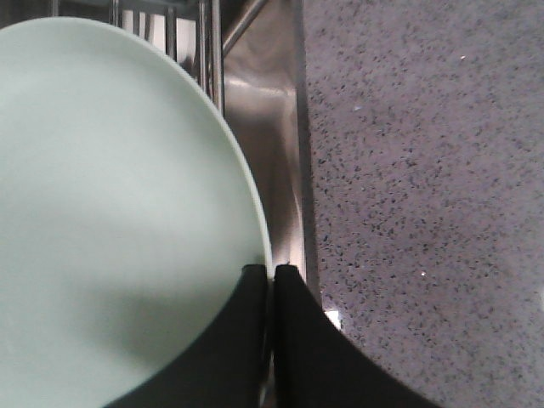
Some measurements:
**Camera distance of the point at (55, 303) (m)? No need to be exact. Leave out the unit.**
0.16

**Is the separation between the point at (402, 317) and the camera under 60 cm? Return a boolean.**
true

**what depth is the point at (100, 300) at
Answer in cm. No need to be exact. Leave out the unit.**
15

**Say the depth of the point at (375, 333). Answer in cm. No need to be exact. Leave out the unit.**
24

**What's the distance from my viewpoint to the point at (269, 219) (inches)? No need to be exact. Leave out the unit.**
10

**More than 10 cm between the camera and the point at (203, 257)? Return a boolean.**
true

